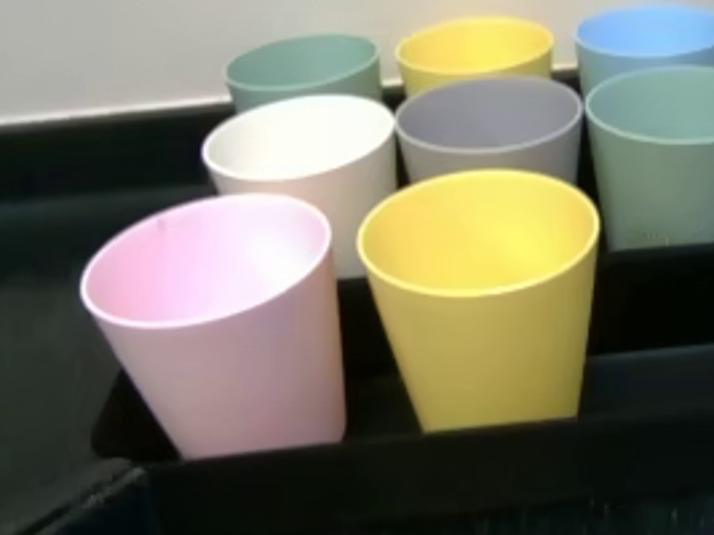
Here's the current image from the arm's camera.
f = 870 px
depth reading for the point at (x=544, y=485): 26.8 centimetres
viewer distance to the point at (x=212, y=62): 50.4 centimetres
Euclidean distance the point at (x=212, y=62) to the point at (x=544, y=485): 32.8 centimetres
the point at (x=423, y=349) z distance from camera: 25.0 centimetres
farther of the point at (x=608, y=105) and the point at (x=110, y=266): the point at (x=608, y=105)
viewer distance to the point at (x=100, y=212): 52.6 centimetres
